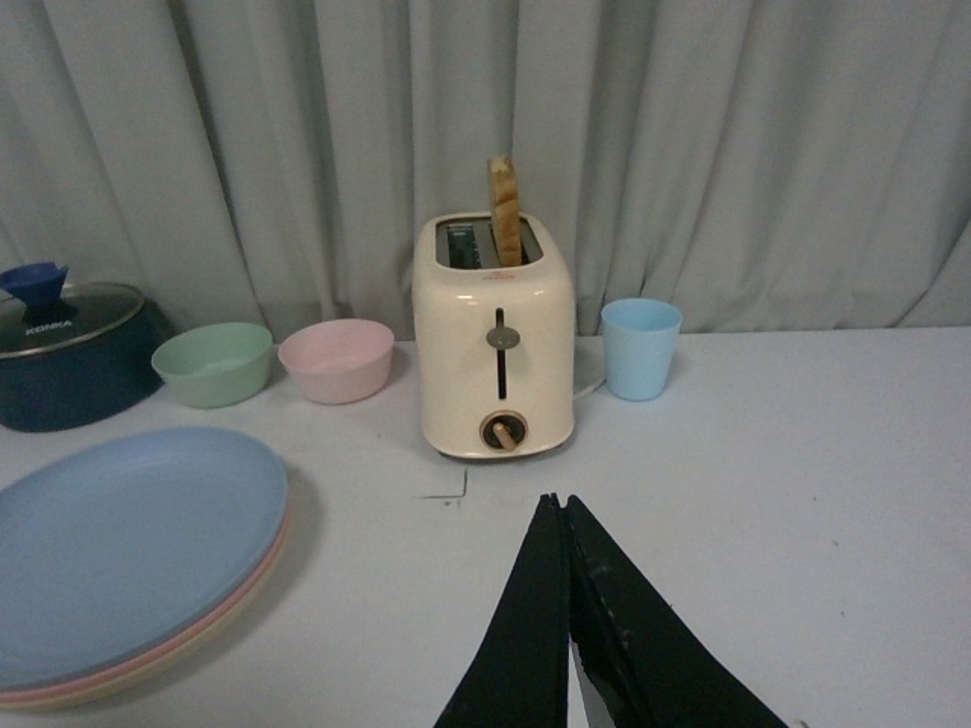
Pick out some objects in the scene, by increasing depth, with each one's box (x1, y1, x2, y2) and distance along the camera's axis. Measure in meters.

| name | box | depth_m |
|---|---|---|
| pink plate | [0, 507, 290, 710] | 0.327 |
| cream toaster | [413, 212, 575, 460] | 0.429 |
| blue plate | [0, 428, 287, 692] | 0.433 |
| bread slice | [489, 156, 522, 267] | 0.490 |
| light blue cup | [601, 299, 683, 400] | 0.561 |
| dark blue pot | [0, 284, 171, 432] | 0.561 |
| glass pot lid | [0, 282, 144, 359] | 0.593 |
| gray curtain | [0, 0, 971, 340] | 0.601 |
| green bowl | [152, 323, 273, 408] | 0.675 |
| pink bowl | [278, 318, 394, 405] | 0.675 |

